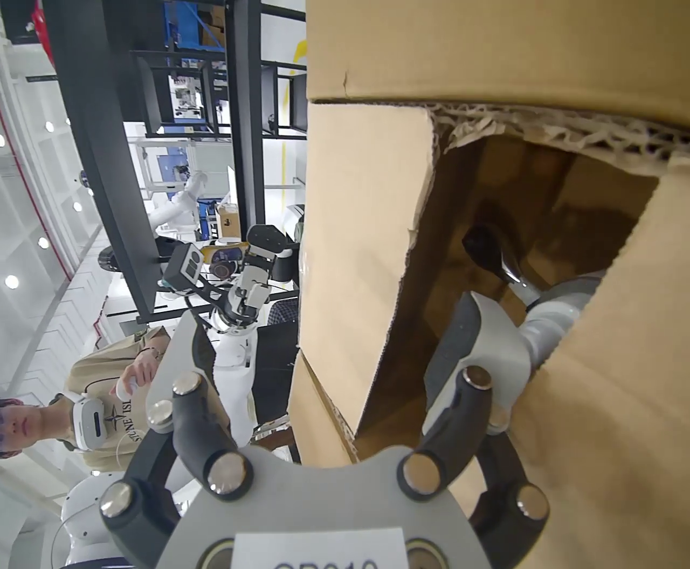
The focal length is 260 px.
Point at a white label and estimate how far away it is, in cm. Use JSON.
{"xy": [363, 548], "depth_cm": 4.6}
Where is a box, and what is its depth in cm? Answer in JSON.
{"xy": [228, 220], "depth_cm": 160.3}
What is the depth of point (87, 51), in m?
0.44
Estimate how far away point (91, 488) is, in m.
0.41
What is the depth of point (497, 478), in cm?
7.2
